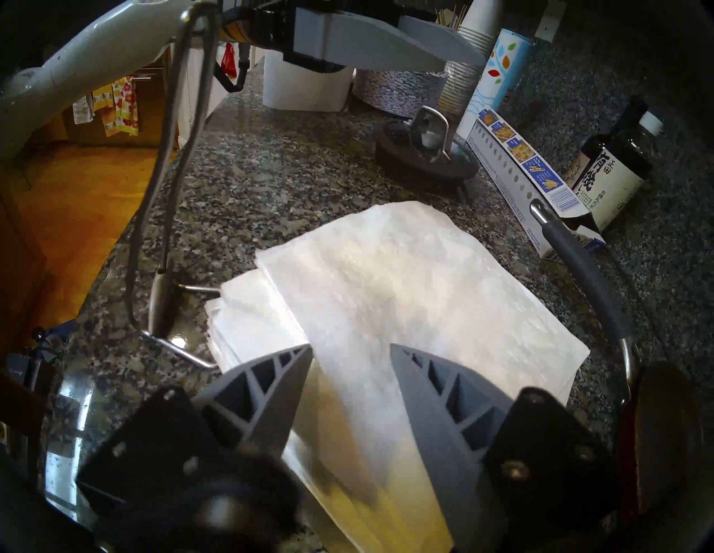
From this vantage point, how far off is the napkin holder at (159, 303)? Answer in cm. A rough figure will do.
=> 16 cm.
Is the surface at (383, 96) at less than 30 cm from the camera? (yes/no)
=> No.
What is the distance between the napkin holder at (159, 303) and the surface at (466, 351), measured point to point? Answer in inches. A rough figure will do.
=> 7 in.
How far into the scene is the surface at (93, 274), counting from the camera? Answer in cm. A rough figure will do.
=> 109 cm.
